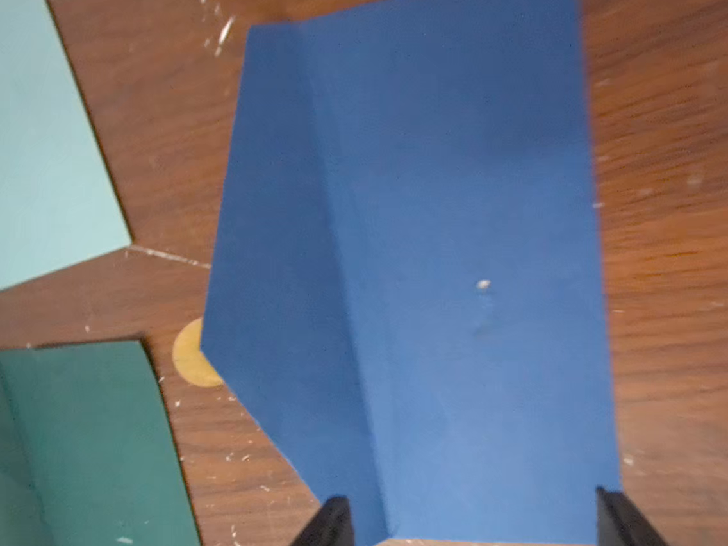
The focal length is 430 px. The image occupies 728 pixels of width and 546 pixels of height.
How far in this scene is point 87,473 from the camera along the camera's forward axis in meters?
0.28

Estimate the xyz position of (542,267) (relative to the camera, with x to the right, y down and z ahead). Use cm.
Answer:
(7.4, -0.2, 16.6)

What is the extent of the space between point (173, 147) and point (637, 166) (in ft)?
0.69

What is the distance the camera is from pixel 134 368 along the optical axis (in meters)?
0.26

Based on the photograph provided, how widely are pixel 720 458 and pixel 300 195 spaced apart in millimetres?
205

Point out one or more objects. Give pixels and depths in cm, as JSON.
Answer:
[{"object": "navy envelope", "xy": [425, 256], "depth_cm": 18.5}]

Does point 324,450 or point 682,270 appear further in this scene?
point 324,450

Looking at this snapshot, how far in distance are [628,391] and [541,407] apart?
0.119ft

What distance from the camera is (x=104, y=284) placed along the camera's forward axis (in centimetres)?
26.1

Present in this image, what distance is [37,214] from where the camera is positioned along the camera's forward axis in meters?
0.27

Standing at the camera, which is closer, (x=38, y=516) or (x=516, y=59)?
(x=516, y=59)

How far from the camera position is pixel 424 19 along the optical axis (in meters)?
0.17

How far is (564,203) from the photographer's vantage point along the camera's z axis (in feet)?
0.52

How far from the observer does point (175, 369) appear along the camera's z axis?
24.9 centimetres

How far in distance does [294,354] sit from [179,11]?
156 millimetres

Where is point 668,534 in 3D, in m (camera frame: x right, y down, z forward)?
(0.127, 0.103, 0.159)

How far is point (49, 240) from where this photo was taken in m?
0.27

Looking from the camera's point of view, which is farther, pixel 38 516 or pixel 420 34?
pixel 38 516
